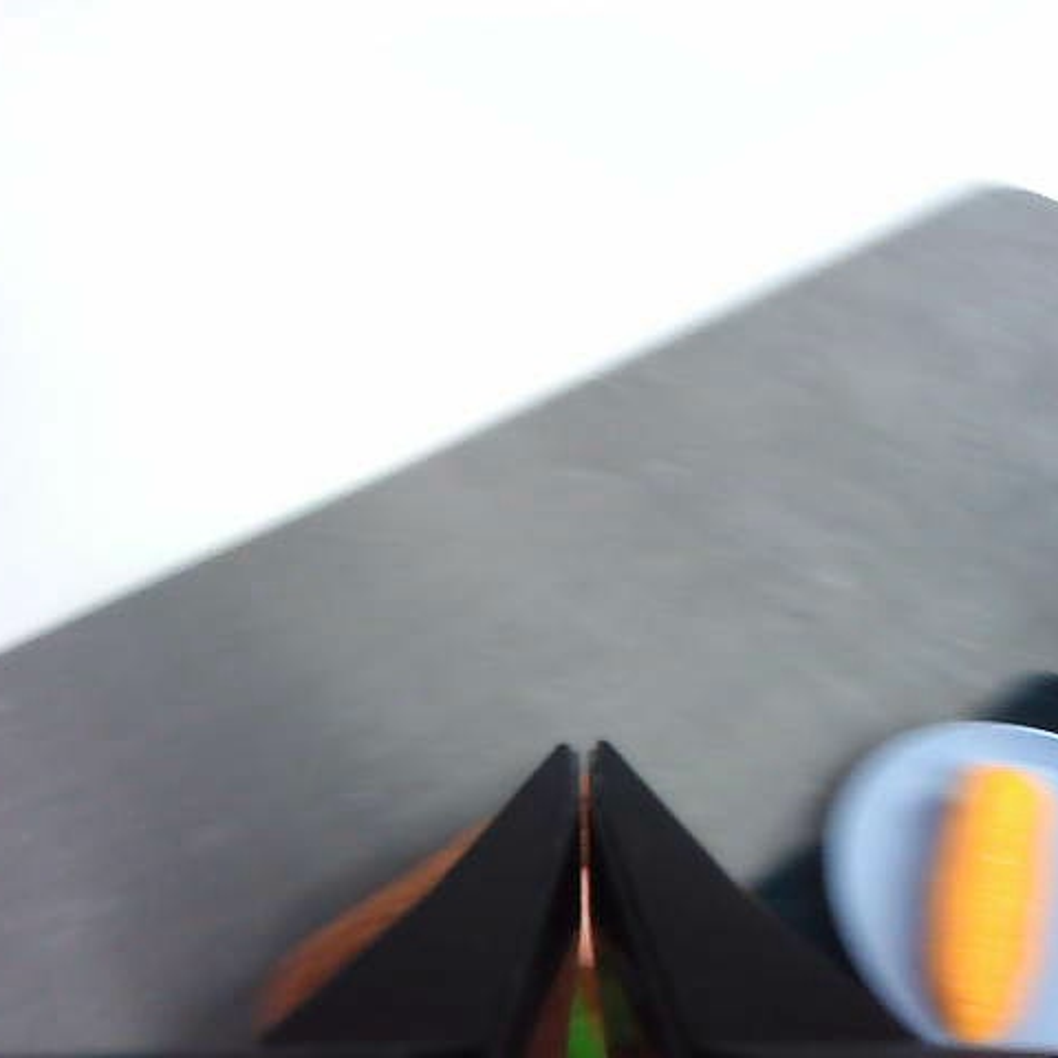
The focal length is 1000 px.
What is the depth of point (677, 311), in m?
0.885
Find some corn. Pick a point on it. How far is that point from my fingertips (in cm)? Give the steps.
Where the fingertips would meet: at (593, 771), depth ≈ 12.3 cm
Corn: at (988, 924), depth ≈ 47.0 cm
Forward = object depth − fingertip depth = 47.0 − 12.3 = 34.7 cm
Right of the fingertips ≈ 18.7 cm
Down from the fingertips ≈ 15.5 cm
Straight-line distance = √(forward² + right² + down²) = √(34.7² + 18.7² + 15.5²) = 42.4 cm
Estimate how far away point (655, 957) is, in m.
0.076
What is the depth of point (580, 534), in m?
0.719
